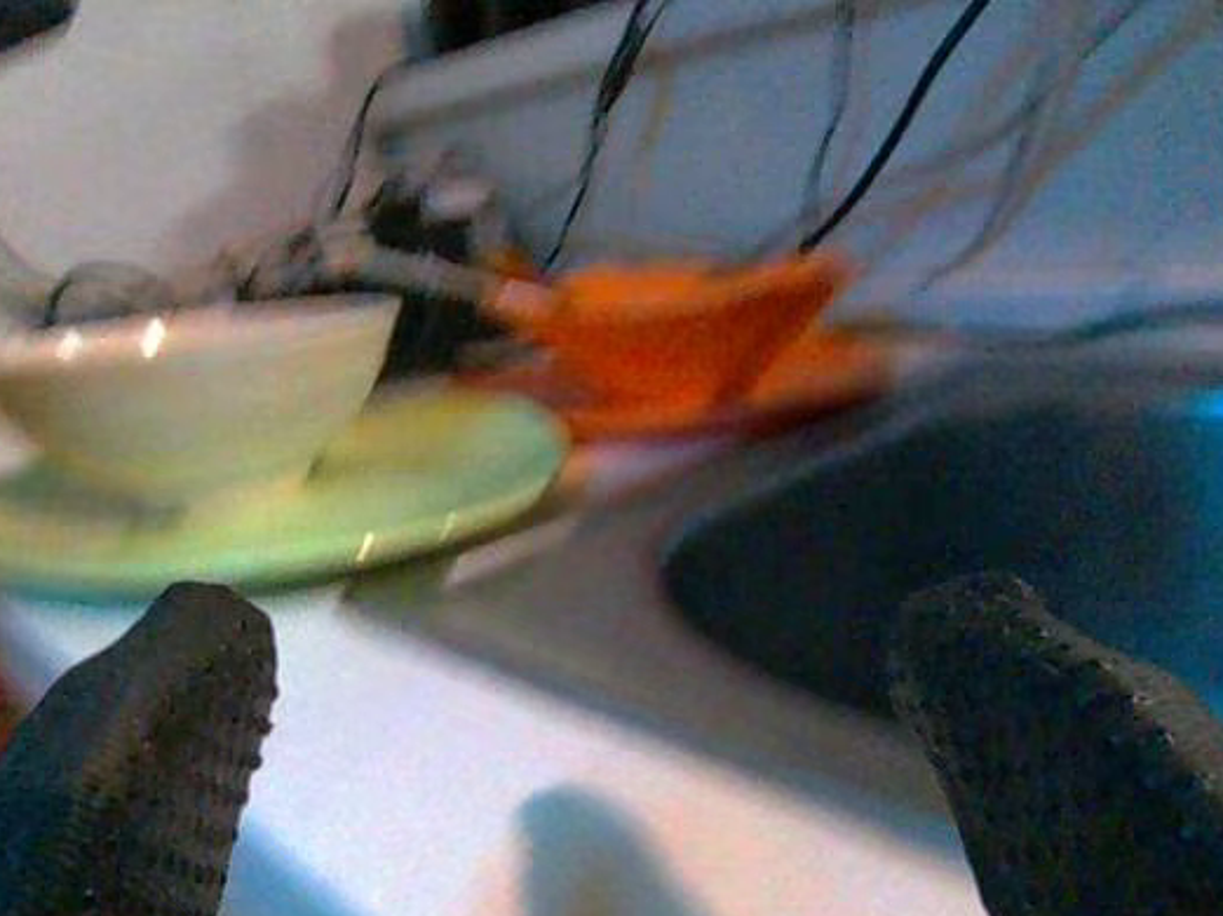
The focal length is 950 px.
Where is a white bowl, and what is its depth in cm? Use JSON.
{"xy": [186, 405], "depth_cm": 29.9}
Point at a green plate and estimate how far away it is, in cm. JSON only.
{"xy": [435, 468], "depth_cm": 35.5}
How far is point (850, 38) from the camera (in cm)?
54.6
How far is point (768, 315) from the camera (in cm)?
41.7
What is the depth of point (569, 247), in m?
0.790
